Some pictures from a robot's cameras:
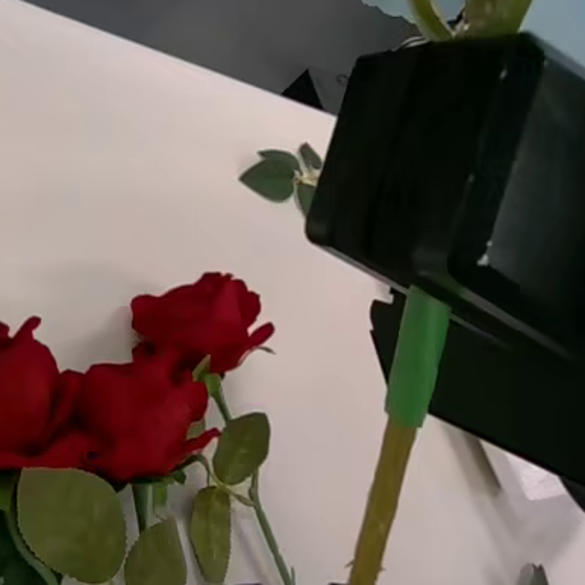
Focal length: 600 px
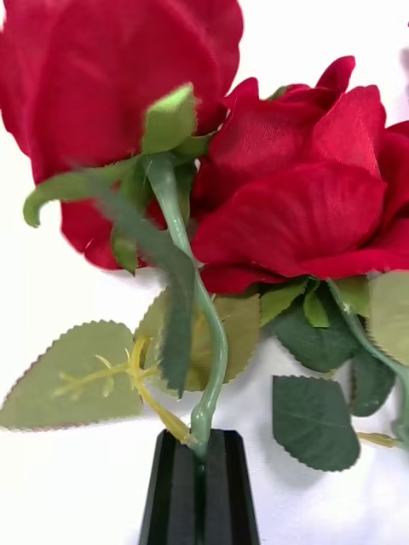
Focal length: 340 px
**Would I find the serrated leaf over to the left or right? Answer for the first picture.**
left

